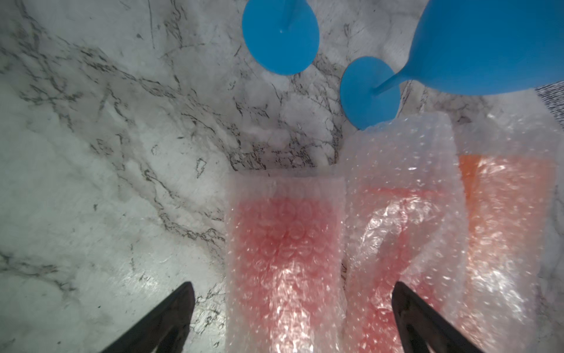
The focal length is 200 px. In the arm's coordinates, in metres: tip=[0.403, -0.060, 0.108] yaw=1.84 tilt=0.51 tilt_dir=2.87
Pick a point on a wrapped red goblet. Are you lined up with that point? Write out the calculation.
Wrapped red goblet: pixel (284, 244)
Where the gripper would land: (280, 274)
Error right in the picture ~ 0.003 m
Error up in the picture ~ 0.017 m
Picture right, in the arm's axes = (cos(yaw), sin(yaw)) = (cos(1.84), sin(1.84)) = (-0.266, 0.964)
Picture up, in the arm's axes = (-sin(yaw), cos(yaw)) = (-0.964, -0.266)
Move = error right * picture right + error up * picture up = 0.003 * (-0.266, 0.964) + 0.017 * (-0.964, -0.266) = (-0.017, -0.002) m
Goal = tip + move = (0.403, -0.060) + (-0.017, -0.002) = (0.386, -0.062) m
Length of the move = sqrt((-0.017)**2 + (-0.002)**2) = 0.017 m
Lined up (within 0.02 m)? 0.017 < 0.02, so yes
